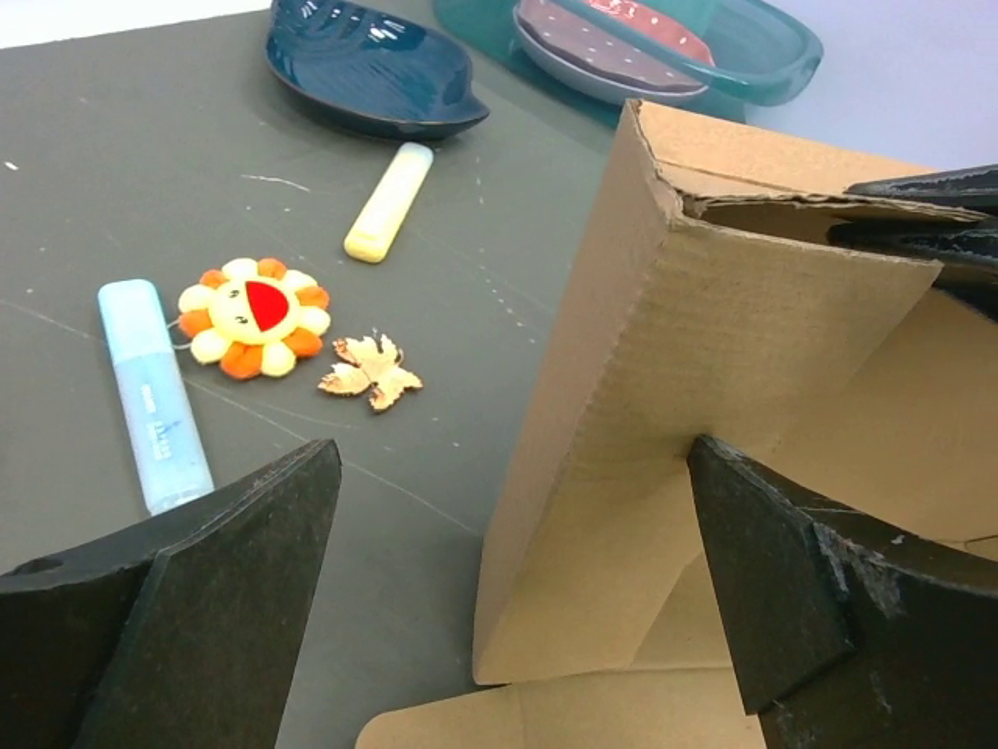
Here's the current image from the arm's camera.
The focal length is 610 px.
If a scanner moves across this frame right to left, which of the light blue marker located at (167, 451) or the yellow marker located at (368, 241) gets scanned earlier?
the yellow marker

If a flashlight at the light blue marker located at (167, 451) were aimed straight at the yellow marker located at (368, 241), which way across the photo would its beam point, left or right?
right

